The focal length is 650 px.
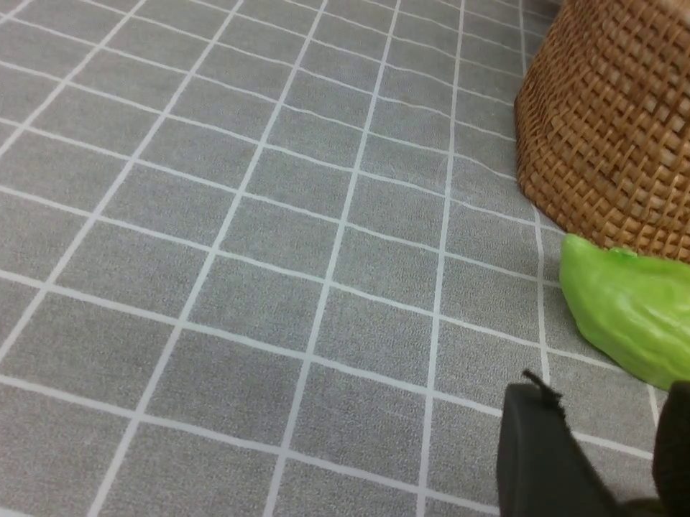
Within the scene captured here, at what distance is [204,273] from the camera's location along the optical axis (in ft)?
0.827

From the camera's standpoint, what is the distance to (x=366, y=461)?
0.704 feet

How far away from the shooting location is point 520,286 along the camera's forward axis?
29.6 centimetres

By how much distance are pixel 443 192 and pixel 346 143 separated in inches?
2.20

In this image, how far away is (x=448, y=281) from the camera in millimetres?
286

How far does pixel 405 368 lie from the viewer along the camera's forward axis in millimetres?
246

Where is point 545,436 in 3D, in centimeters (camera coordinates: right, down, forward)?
(2.9, 2.6, 9.5)

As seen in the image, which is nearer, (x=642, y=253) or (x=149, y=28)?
(x=642, y=253)

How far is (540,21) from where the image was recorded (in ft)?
1.715

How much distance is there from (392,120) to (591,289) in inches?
6.04

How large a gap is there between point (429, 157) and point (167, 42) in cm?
15.5

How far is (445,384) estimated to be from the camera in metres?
0.246

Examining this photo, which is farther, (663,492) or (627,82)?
(627,82)

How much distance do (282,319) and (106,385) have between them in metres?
0.067

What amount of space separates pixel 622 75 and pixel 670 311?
0.350 feet

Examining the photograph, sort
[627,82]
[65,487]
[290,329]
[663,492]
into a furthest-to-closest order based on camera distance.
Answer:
[627,82] → [290,329] → [65,487] → [663,492]

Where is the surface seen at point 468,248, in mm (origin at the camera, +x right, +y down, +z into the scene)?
(58, -5, 305)

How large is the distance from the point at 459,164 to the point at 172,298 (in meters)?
0.181

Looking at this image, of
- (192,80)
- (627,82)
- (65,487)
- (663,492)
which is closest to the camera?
(663,492)

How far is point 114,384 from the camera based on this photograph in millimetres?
210

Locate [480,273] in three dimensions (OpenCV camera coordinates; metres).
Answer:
(0.062, 0.007, 0.296)

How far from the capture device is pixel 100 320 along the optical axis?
225mm

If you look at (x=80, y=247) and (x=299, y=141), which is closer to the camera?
(x=80, y=247)
